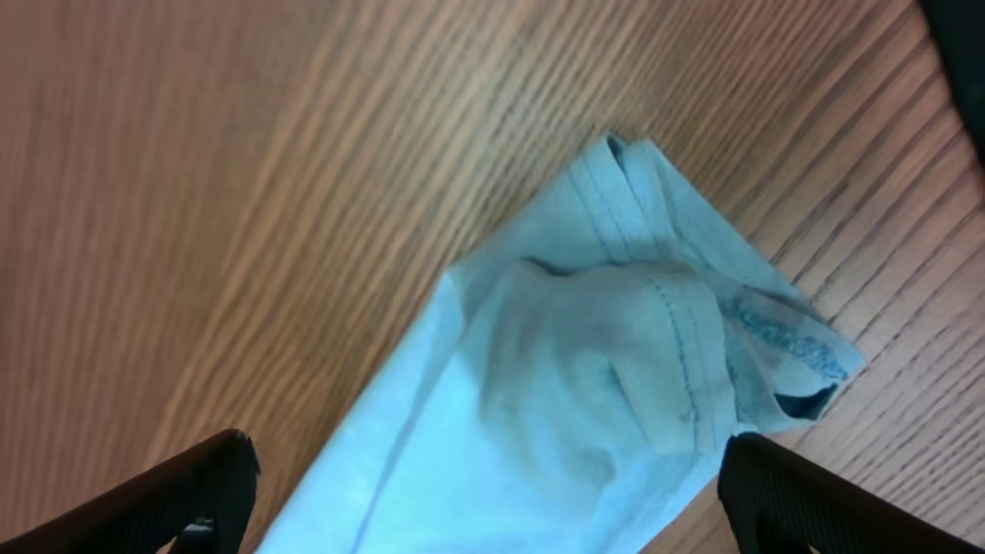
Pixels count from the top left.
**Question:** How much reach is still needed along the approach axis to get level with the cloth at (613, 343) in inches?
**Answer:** Estimated 2.3 inches.

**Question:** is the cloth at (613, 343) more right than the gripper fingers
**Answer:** yes

